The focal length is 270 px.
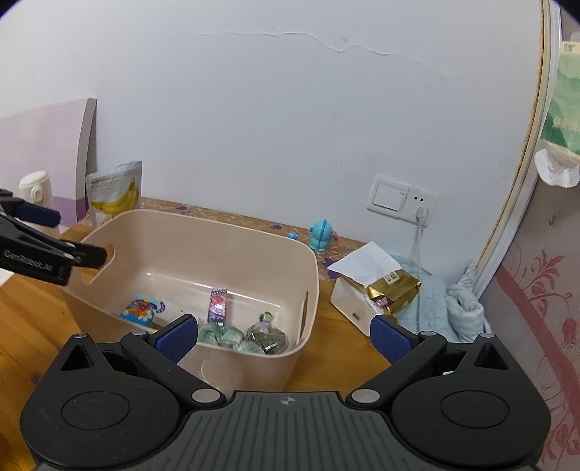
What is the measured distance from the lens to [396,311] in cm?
38.9

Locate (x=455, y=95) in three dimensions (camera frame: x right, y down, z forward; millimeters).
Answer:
(387, -367, 456)

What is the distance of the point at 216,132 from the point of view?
0.576 metres

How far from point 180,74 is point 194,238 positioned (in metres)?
0.436

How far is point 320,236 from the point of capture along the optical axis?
1.876ft

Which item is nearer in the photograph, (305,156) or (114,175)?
(114,175)

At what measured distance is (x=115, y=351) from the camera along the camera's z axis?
75 mm

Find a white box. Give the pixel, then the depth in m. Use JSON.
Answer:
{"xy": [349, 300], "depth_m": 0.419}

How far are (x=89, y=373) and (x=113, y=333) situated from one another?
21.1 cm

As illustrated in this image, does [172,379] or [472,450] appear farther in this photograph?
[172,379]

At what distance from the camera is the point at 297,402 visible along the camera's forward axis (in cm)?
5.5

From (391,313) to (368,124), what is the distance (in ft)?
1.336

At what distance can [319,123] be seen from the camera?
54.4cm

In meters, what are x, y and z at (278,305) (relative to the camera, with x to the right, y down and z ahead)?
(-0.014, 0.079, 0.412)

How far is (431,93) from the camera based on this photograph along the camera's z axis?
1.534ft

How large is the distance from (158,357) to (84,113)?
793 millimetres

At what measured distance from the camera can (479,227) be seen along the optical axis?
61.5cm

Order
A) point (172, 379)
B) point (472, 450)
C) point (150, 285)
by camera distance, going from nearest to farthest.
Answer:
point (472, 450), point (172, 379), point (150, 285)

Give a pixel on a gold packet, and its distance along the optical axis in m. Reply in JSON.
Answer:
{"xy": [393, 290], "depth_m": 0.409}
